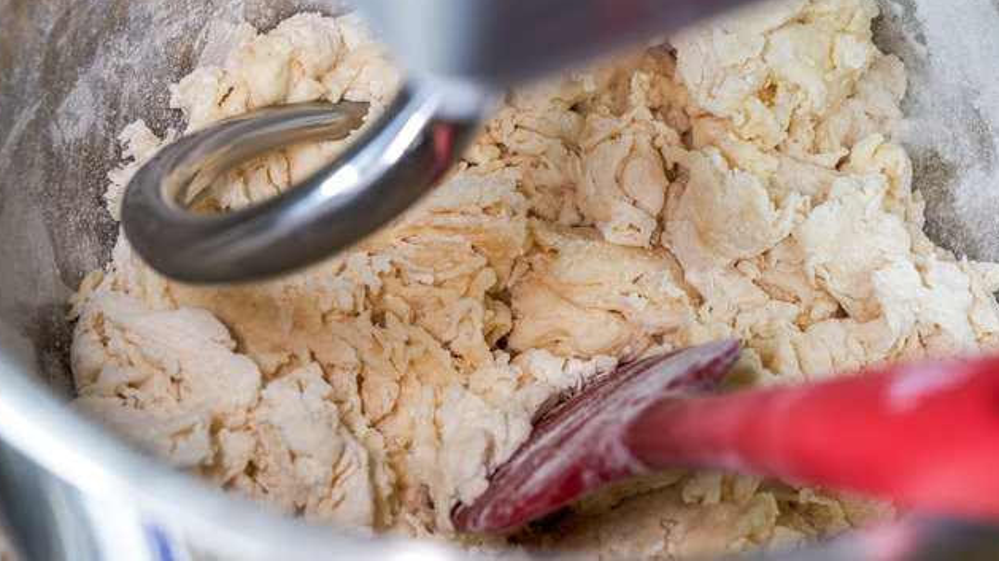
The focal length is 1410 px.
the shiny metal attachment depth from viewpoint	23.8 cm
the surface at (699,374) depth from viewpoint	29.4 cm
the surface at (347,307) depth from viewpoint	33.3 cm
the surface at (998,328) depth from viewpoint	33.9 cm
the surface at (766,239) depth from viewpoint	35.4 cm
